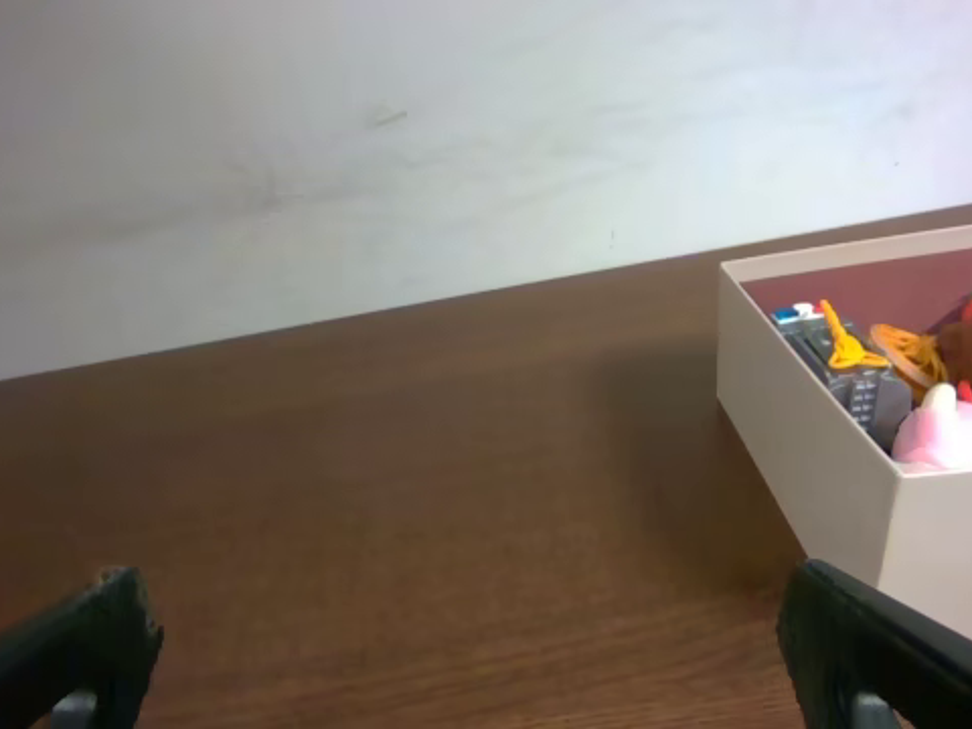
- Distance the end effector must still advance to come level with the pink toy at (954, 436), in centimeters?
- approx. 16.8 centimeters
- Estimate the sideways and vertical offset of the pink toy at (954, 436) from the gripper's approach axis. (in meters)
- 0.207 meters right; 0.078 meters down
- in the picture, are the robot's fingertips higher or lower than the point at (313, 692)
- higher
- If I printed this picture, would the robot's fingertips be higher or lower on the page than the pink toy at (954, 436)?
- lower
